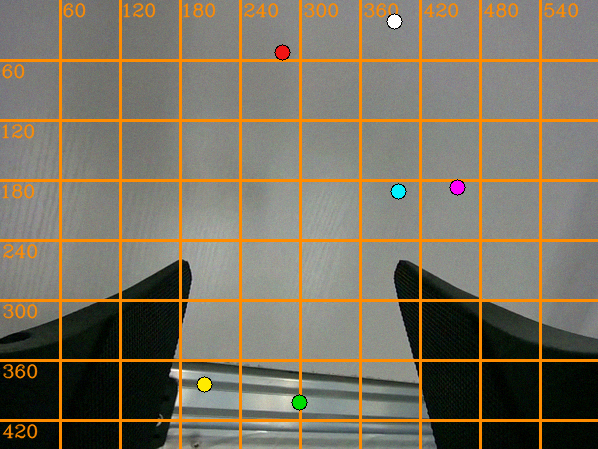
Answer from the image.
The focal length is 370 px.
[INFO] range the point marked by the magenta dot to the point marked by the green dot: 281 millimeters
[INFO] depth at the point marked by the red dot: 303 millimeters
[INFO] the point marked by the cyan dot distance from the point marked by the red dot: 169 millimeters
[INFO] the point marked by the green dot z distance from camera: 385 millimeters
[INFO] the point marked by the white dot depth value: 325 millimeters
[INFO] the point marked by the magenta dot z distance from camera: 385 millimeters
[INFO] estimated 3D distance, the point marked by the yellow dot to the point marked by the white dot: 376 millimeters
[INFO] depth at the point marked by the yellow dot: 349 millimeters
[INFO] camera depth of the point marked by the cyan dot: 365 millimeters
